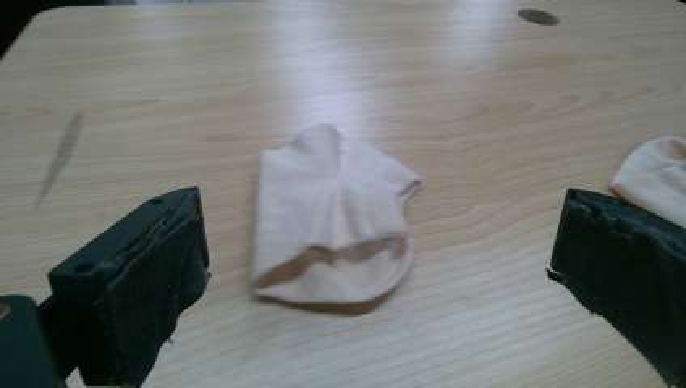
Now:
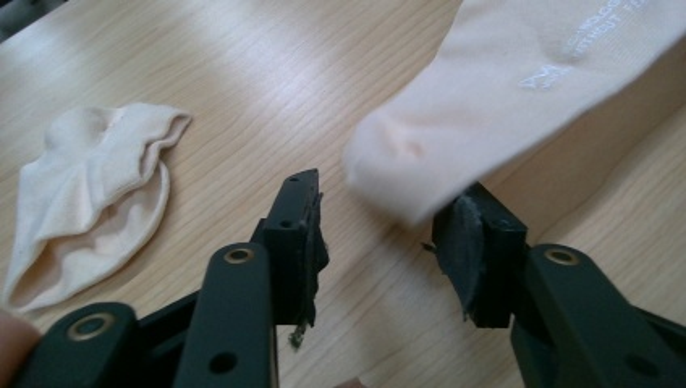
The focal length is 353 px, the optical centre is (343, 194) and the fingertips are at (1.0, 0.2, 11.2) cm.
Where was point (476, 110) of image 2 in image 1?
out of view
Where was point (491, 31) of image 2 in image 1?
out of view
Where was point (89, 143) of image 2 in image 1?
[336, 163]
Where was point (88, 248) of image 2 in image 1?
[328, 263]
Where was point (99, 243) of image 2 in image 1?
[339, 264]
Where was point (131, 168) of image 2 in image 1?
[400, 220]
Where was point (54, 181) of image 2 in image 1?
[307, 186]
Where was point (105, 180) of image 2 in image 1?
[373, 217]
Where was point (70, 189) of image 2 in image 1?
[330, 205]
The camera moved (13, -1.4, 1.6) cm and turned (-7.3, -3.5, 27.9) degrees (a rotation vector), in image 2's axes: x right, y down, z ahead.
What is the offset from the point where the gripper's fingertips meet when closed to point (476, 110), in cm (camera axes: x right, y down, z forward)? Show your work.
Same point in image 1: out of view, so can't triangulate
Depth ≈ 10.2 cm
Right of the camera = (x - centre x) × depth / focal length = (476 - 343) × 10.2 / 353 = 3.8 cm
Down from the camera = (y - centre y) × depth / focal length = (110 - 194) × 10.2 / 353 = -2.4 cm
Offset = (right, down, depth) - fingertips = (3.8, -2.4, 10.2) - (1.0, 0.2, 11.2) = (2.8, -2.6, -1.0) cm
Between the fingers? no
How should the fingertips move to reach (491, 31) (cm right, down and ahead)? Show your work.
Same point in image 1: out of view, so can't triangulate
Depth ≈ 13.2 cm
Right of the camera = (x - centre x) × depth / focal length = (491 - 343) × 13.2 / 353 = 5.5 cm
Down from the camera = (y - centre y) × depth / focal length = (31 - 194) × 13.2 / 353 = -6.1 cm
Offset = (right, down, depth) - fingertips = (5.5, -6.1, 13.2) - (1.0, 0.2, 11.2) = (4.5, -6.3, 2.0) cm
Between the fingers? no
